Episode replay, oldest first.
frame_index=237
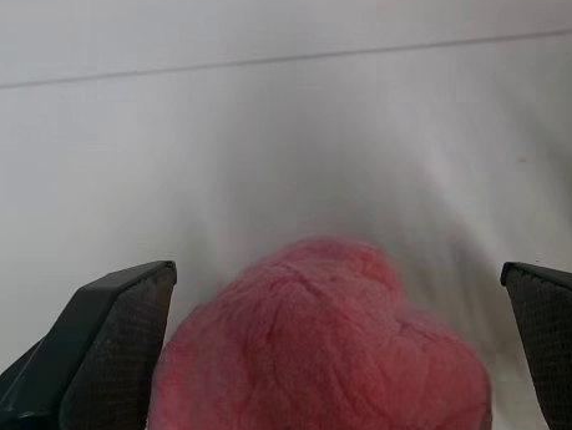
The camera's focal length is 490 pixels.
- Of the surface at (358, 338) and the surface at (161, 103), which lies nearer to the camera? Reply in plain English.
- The nearer one is the surface at (358, 338).
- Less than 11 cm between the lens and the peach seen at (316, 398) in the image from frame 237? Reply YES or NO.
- YES
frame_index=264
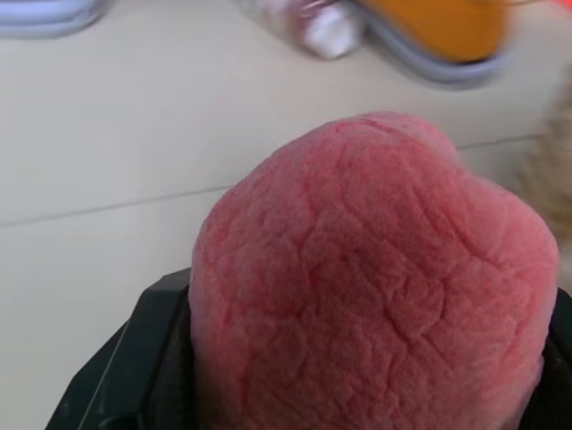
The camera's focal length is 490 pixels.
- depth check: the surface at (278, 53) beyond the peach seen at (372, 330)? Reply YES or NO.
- YES
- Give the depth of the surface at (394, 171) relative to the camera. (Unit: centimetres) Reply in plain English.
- Roughly 6.7 cm.
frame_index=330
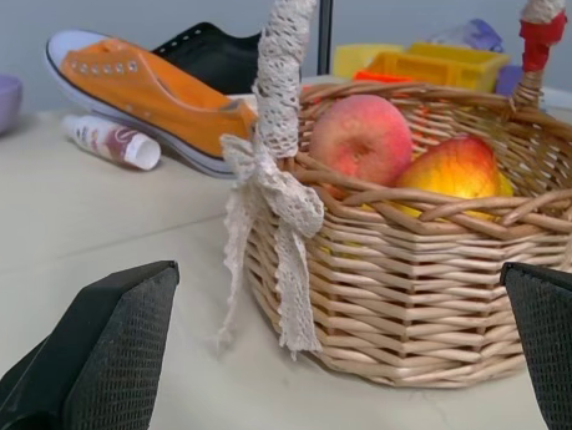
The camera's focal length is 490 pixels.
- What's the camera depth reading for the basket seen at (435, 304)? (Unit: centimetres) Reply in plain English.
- Approximately 20.8 cm.
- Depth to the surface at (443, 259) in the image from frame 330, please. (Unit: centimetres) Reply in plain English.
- Estimated at 19.8 cm.
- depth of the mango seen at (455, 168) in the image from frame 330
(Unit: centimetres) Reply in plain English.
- 23.5 cm from the camera.
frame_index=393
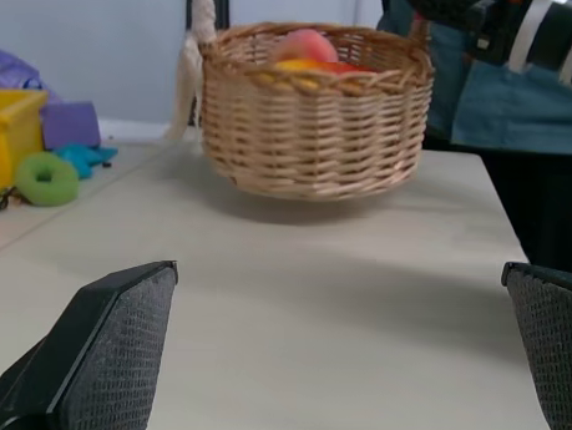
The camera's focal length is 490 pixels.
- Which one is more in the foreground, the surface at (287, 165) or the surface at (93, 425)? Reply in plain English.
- The surface at (93, 425) is nearer the lens.
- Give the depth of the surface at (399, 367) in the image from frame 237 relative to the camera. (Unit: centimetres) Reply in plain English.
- It's 7.1 cm away.
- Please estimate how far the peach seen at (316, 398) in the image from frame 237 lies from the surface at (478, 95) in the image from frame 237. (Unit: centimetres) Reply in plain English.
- That's roughly 15.6 cm.
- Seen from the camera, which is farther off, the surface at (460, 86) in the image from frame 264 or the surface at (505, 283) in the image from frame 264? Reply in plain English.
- That would be the surface at (460, 86) in the image from frame 264.
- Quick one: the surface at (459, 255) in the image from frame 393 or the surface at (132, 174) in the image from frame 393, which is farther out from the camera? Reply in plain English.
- That would be the surface at (132, 174) in the image from frame 393.
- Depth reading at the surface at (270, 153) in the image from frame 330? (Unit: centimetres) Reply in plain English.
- Roughly 21.6 cm from the viewpoint.
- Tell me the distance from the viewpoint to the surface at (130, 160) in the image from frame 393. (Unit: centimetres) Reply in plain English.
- 57.1 cm from the camera.
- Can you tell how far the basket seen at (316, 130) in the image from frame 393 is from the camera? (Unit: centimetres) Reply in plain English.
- Depth: 35.5 cm.
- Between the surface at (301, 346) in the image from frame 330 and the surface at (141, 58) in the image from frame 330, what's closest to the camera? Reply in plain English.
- Closer: the surface at (301, 346) in the image from frame 330
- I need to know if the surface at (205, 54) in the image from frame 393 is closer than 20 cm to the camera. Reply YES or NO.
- NO
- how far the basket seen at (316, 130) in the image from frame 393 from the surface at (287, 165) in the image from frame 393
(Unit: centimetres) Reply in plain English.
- About 3.4 cm apart.
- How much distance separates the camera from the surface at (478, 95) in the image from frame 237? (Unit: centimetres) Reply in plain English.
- 18.8 cm or so.
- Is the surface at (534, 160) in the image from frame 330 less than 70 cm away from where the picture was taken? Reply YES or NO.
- YES
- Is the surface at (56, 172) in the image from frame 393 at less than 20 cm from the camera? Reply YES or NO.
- NO
